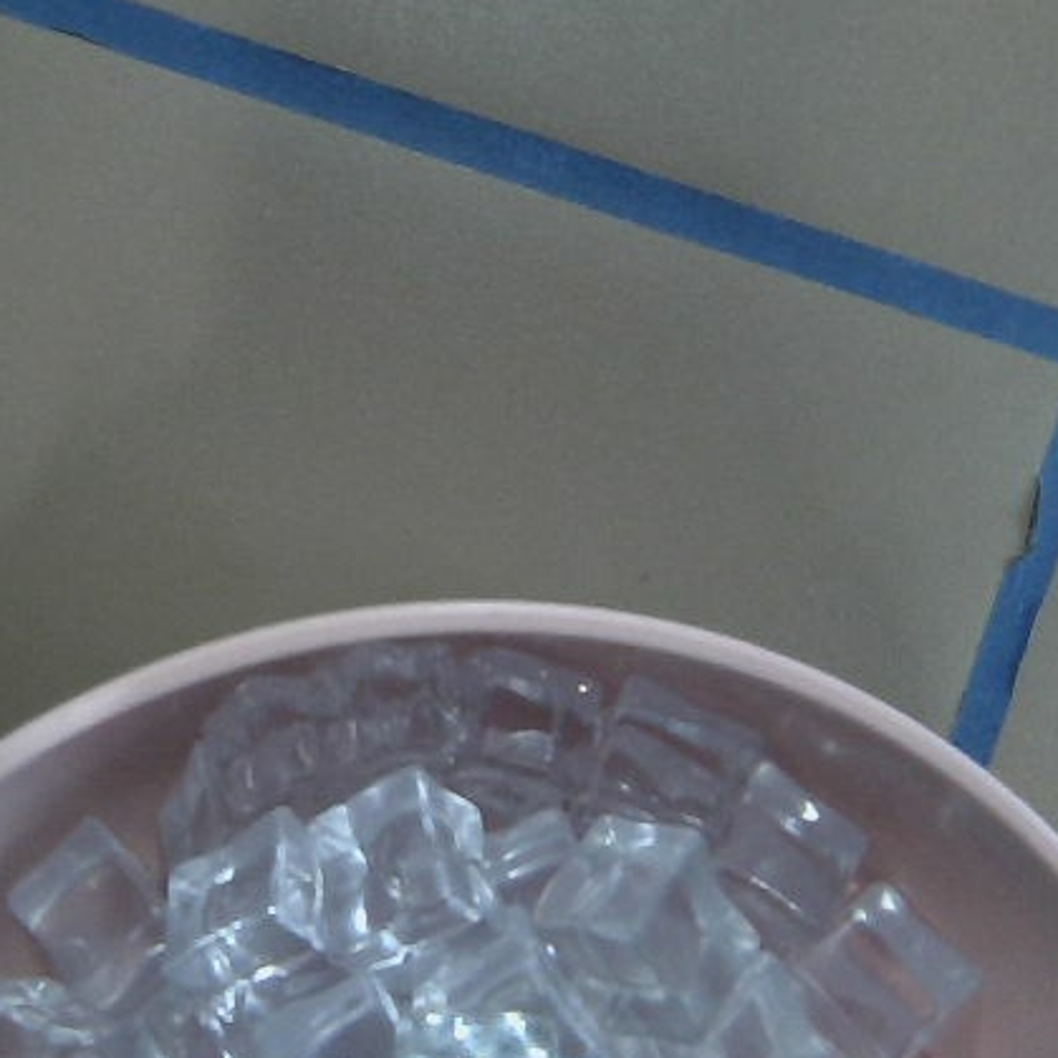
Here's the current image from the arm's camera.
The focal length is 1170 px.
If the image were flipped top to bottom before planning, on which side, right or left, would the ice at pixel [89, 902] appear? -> Left.
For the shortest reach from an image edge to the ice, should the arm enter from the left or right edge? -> Left.
